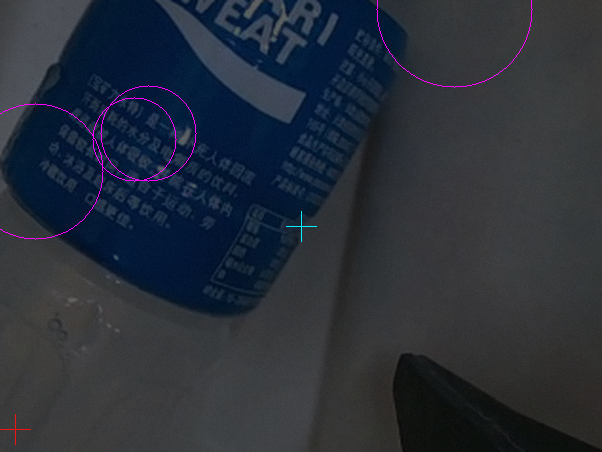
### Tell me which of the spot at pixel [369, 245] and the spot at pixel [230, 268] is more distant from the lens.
The spot at pixel [369, 245]

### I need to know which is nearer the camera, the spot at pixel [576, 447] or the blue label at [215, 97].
The spot at pixel [576, 447]

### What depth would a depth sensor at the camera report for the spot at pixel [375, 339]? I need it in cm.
19.2 centimeters

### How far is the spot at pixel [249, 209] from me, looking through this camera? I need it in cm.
13.6 centimeters

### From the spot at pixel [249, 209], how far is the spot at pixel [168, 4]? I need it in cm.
3.9 centimeters

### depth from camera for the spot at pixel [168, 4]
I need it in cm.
13.0 centimeters

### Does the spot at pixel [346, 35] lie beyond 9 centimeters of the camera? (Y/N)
Y

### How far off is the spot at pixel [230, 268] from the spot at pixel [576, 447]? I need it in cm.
6.7 centimeters

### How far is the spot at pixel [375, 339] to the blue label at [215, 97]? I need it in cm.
8.8 centimeters

